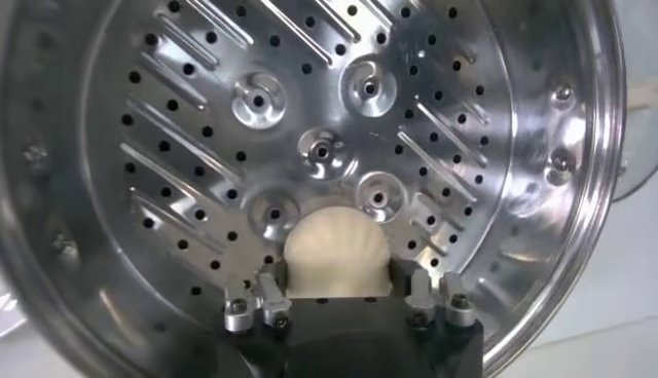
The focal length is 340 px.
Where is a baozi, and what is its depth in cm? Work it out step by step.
Position in the image: (338, 252)
Edge pixels: (284, 254), (389, 250)
Size in pixels = sqrt((389 - 284)^2 + (254 - 250)^2) = 105 px
Real size: about 6.8 cm
Depth = focal length * real size / size in pixels = 340 * 6.8 / 105 = 22.0 cm
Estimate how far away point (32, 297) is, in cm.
13.9
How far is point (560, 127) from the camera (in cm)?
21.4
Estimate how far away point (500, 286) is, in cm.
22.8
